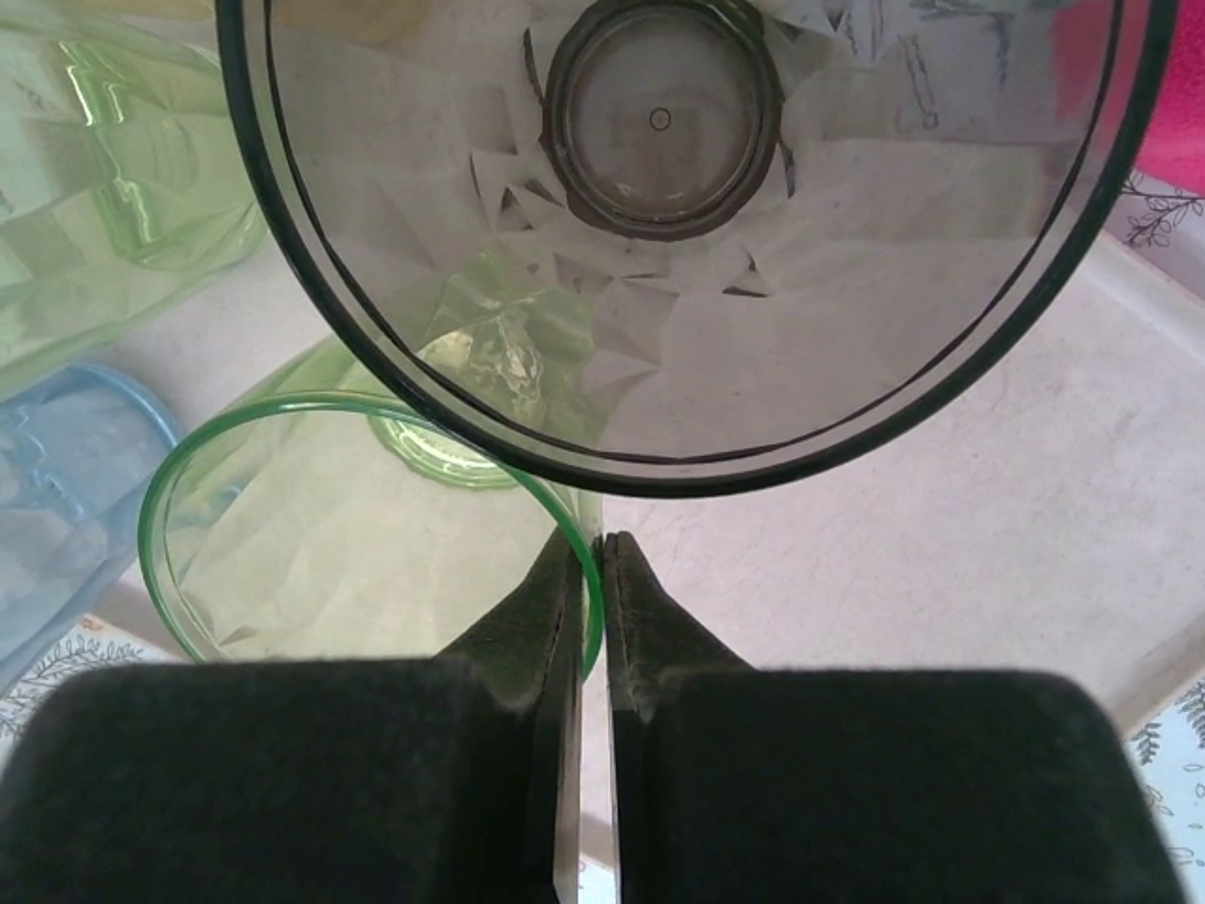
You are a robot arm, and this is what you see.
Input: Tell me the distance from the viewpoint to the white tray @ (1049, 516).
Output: ~23.0 centimetres.
